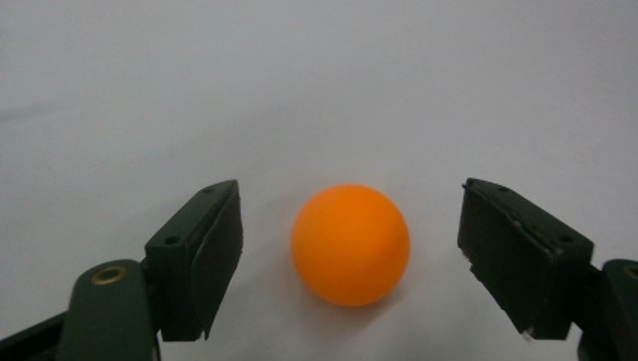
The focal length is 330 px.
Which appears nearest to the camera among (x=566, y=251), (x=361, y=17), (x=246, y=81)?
(x=566, y=251)

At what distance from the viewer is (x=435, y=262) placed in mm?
132

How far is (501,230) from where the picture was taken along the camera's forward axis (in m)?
0.078

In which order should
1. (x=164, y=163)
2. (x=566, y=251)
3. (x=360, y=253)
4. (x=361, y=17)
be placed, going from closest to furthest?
(x=566, y=251) < (x=360, y=253) < (x=164, y=163) < (x=361, y=17)

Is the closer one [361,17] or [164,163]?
[164,163]

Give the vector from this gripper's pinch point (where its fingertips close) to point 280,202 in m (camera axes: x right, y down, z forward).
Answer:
(-0.026, 0.002, 0.027)

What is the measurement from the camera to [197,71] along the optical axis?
0.178 m

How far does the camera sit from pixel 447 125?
0.568ft

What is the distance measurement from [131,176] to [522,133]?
19.5 cm

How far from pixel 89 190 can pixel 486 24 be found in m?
0.259

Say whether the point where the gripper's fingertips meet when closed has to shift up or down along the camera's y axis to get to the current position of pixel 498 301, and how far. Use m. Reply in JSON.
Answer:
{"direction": "down", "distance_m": 0.023}

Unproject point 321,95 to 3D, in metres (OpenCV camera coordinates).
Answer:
(0.001, -0.046, 0.177)

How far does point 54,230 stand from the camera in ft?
0.412

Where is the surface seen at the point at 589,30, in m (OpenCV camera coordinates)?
(0.195, -0.108, 0.235)

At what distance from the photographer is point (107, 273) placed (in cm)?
6.3

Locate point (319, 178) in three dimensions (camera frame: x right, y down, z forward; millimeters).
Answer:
(0, -1, 149)

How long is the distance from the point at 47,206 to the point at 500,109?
0.736 ft

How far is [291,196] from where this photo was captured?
143 mm

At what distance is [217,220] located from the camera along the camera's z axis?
0.259ft

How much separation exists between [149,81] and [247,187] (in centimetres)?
8.5

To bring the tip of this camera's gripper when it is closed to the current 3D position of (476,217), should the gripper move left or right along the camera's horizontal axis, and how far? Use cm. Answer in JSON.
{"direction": "right", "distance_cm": 3.3}

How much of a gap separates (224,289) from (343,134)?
102 millimetres

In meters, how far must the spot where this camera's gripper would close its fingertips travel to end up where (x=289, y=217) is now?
0.033

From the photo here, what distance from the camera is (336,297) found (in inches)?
4.01

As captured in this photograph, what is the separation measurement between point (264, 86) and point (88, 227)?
0.344 ft

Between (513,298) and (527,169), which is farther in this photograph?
(527,169)
